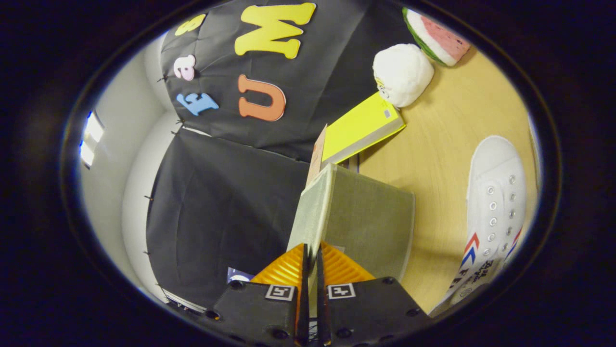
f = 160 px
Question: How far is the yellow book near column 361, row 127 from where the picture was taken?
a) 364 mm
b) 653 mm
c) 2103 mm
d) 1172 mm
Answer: a

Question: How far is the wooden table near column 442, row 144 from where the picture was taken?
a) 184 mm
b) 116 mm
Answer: a

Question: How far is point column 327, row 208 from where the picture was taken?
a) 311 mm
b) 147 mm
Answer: b

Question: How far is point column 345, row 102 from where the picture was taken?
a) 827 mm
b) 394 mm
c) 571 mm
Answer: c

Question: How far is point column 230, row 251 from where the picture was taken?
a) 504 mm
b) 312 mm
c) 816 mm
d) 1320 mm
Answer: c

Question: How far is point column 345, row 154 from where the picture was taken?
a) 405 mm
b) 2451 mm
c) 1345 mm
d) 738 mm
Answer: a

